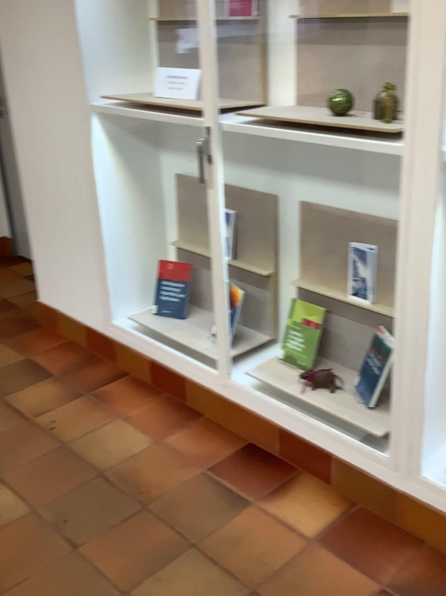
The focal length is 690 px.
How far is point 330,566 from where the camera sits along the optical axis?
1975 millimetres

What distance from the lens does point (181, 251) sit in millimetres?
3145

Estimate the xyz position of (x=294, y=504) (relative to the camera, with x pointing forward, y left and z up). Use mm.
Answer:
(2227, -230, -658)

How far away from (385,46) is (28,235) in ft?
6.42

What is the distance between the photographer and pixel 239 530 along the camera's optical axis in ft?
7.01

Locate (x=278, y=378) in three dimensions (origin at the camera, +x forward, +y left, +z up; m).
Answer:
(2.56, -0.21, -0.30)

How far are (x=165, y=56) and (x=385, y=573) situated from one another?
203cm

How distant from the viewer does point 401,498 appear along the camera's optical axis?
2069 mm

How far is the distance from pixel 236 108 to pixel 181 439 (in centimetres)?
122

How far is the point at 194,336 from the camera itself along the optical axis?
2.90m

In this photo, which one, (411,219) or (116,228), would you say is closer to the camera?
(411,219)

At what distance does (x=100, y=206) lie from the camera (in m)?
2.93

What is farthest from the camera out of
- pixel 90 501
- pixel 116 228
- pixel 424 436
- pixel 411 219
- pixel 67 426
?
pixel 116 228

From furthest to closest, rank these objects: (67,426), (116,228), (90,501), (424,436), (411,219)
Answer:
(116,228), (67,426), (90,501), (424,436), (411,219)

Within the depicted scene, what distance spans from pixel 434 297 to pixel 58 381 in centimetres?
173

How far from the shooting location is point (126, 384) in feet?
9.71

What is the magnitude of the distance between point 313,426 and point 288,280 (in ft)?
1.93

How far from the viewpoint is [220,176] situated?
7.60 feet

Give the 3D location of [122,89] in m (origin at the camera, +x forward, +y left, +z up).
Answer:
(2.89, 0.42, 0.88)

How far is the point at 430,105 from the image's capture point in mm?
1621

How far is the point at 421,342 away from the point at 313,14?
1084mm

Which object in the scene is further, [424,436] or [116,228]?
[116,228]

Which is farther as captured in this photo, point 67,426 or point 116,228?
point 116,228
